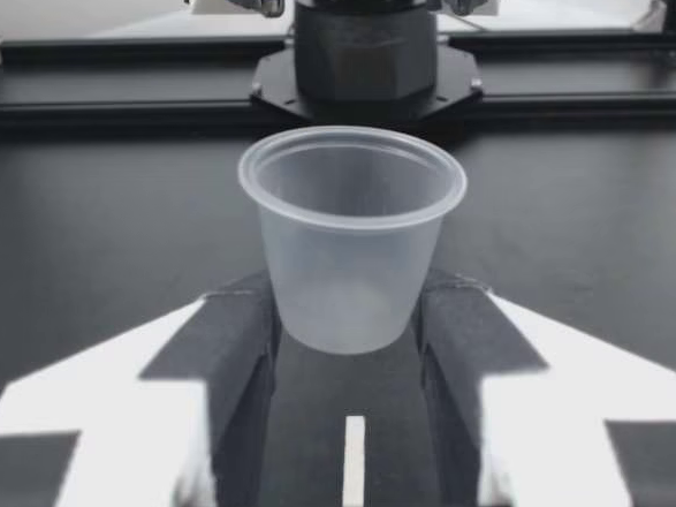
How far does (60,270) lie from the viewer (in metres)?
0.459

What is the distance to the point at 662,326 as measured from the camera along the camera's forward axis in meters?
0.385

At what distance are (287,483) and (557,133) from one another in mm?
377

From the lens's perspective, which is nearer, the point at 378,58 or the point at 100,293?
the point at 100,293

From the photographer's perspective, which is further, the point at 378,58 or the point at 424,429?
the point at 378,58

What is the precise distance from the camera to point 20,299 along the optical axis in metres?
0.436

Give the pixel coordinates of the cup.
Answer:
[352, 234]

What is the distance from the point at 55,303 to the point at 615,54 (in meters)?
0.563

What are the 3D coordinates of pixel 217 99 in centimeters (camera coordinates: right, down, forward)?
(-10.2, -13.0, 62.4)

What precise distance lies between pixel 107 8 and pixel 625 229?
653mm

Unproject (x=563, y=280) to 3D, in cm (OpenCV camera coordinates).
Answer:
(13.1, 1.6, 42.2)

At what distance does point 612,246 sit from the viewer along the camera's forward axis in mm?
446

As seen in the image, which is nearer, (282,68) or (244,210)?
(244,210)

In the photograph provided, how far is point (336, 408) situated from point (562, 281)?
6.24 inches

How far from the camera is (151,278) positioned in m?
0.446

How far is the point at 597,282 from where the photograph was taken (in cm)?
41.8

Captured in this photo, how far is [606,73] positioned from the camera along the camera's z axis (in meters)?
0.670

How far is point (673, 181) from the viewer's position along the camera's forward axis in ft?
1.660
